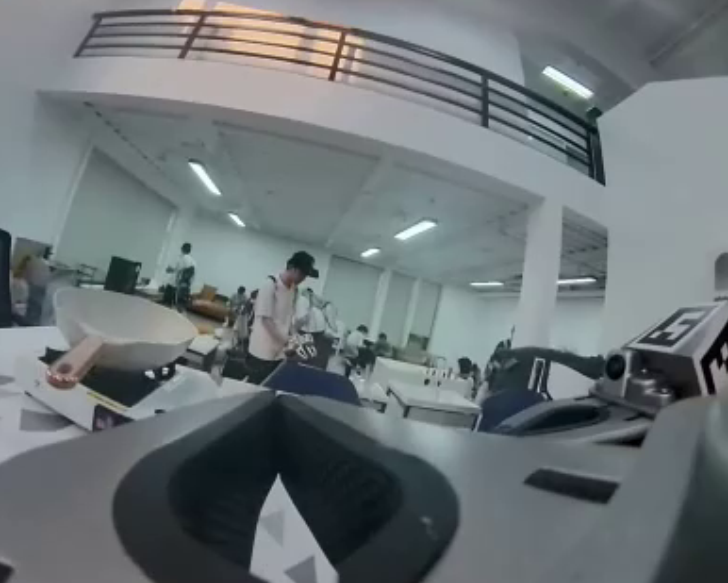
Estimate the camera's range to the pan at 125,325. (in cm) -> Maybe 53.4 cm.
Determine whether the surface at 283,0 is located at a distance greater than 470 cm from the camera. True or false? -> False
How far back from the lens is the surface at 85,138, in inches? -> Depth: 89.2 in.
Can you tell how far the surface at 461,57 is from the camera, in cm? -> 262.9 cm.
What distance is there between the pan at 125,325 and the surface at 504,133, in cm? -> 338.0 cm or so.
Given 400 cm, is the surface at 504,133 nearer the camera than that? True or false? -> True
